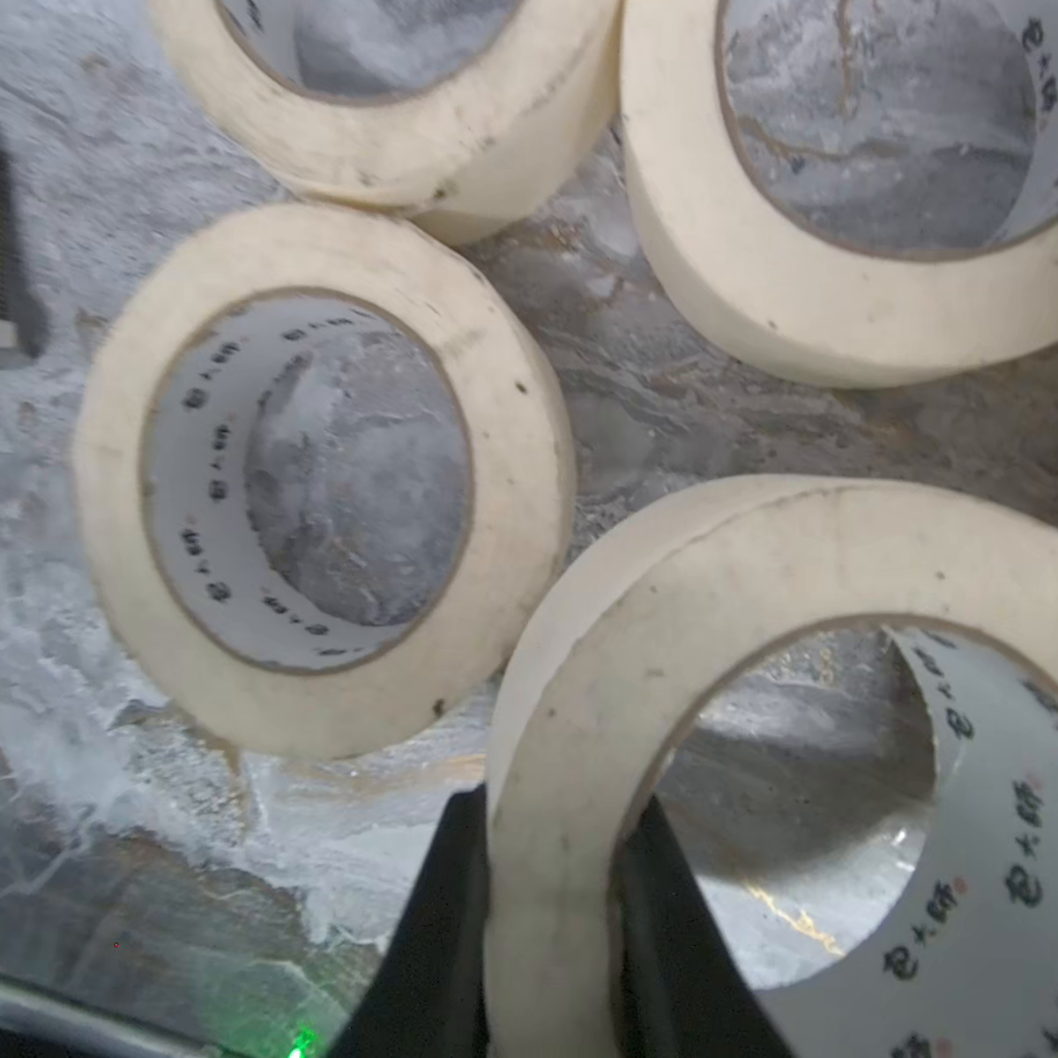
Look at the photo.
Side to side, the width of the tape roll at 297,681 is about 11.3 centimeters.
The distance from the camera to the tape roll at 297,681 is 13.3 centimeters.
